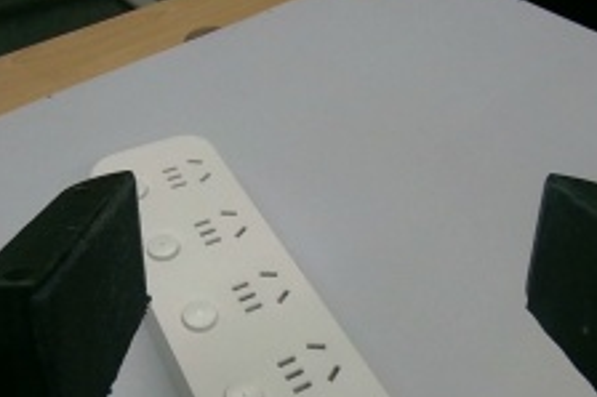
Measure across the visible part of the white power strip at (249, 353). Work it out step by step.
Physical span ≈ 6.7 cm
Opposite edges: (183, 383), (332, 317)
Apparent span = √((332 - 183)² + (383 - 317)²) = 163 px
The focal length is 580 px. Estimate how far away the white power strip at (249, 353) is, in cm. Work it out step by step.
Distance = focal length · physical span / apparent span = 580 · 6.7 / 163 = 23.8 cm
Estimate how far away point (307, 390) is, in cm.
22.5
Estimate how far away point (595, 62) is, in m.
0.444
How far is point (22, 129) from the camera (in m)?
0.366
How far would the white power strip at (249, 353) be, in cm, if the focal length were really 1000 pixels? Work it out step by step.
Distance = focal length · physical span / apparent span = 1000 · 6.7 / 163 = 41.1 cm
